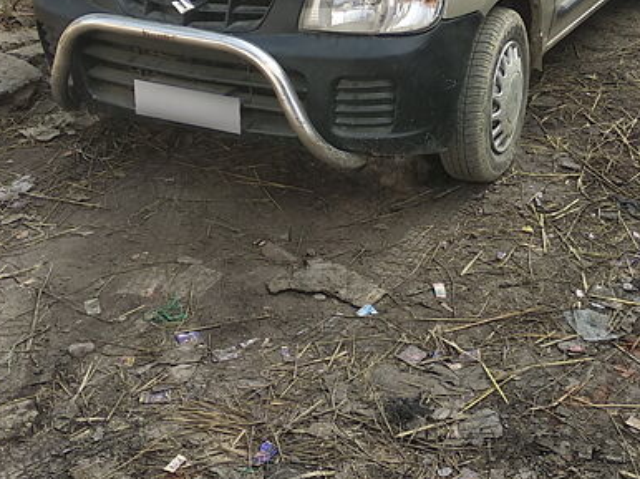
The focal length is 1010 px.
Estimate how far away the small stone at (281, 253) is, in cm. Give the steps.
Edges: (258, 244), (299, 264)
Physical size ≈ 15.7 cm
Size in the image = √((299 - 258)² + (264 - 244)²) = 46 px
Distance = focal length × physical size / size in the image = 1010 × 15.7 / 46 = 344.7 cm
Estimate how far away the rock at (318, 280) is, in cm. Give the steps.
Edges: (272, 278), (384, 296)
Physical size ≈ 38.1 cm
Size in the image = √((384 - 272)² + (296 - 278)²) = 113 px
Distance = focal length × physical size / size in the image = 1010 × 38.1 / 113 = 340.5 cm
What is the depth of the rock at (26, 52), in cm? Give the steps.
Edges: (9, 51), (40, 65)
Physical size ≈ 17.4 cm
Size in the image = √((40 - 9)² + (65 - 51)²) = 34 px
Distance = focal length × physical size / size in the image = 1010 × 17.4 / 34 = 516.9 cm
